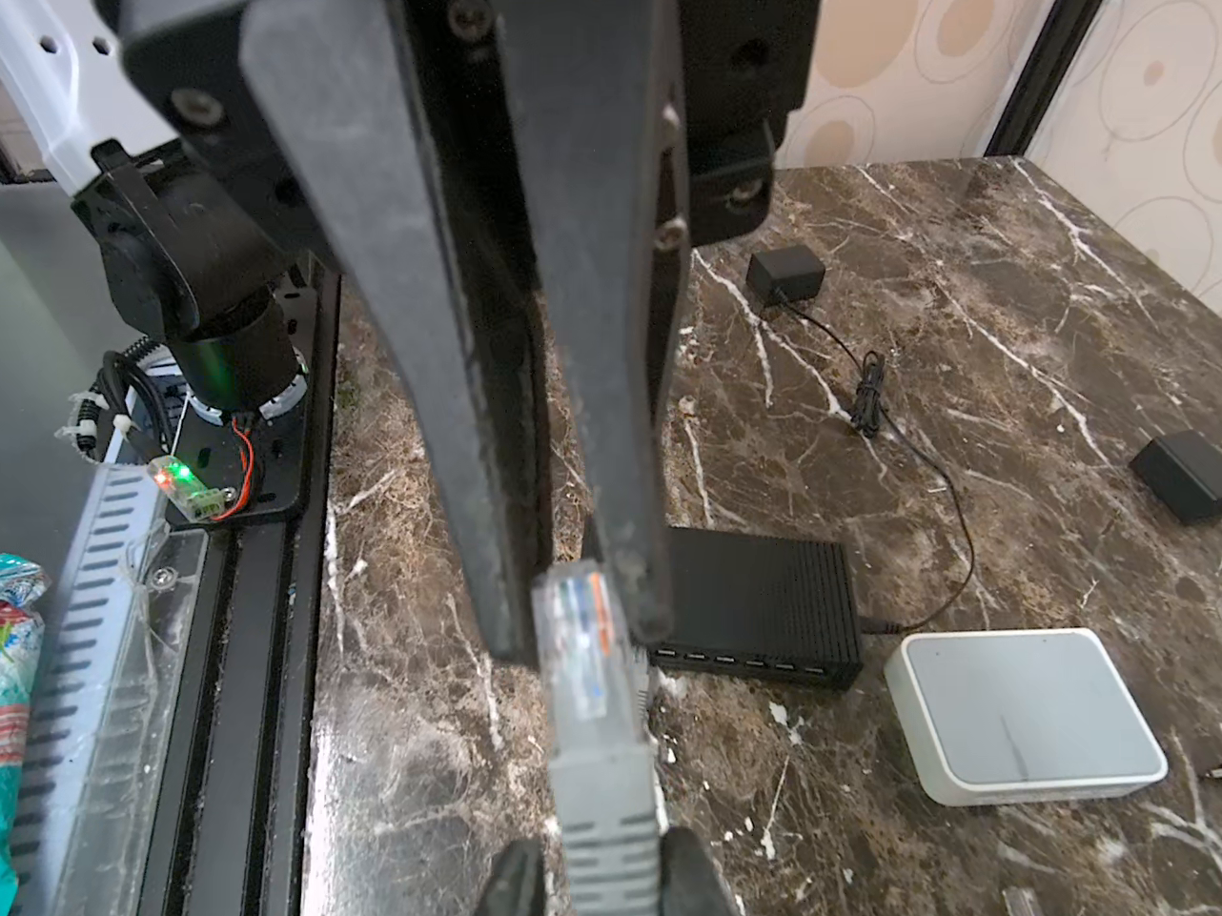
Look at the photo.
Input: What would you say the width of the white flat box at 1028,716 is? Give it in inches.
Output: About 3.0 in
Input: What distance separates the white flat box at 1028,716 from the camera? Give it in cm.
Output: About 29.3 cm
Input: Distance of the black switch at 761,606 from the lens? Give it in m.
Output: About 0.317 m
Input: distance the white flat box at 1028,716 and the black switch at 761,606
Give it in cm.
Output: About 12.6 cm
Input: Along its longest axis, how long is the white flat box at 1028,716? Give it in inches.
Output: About 4.3 in
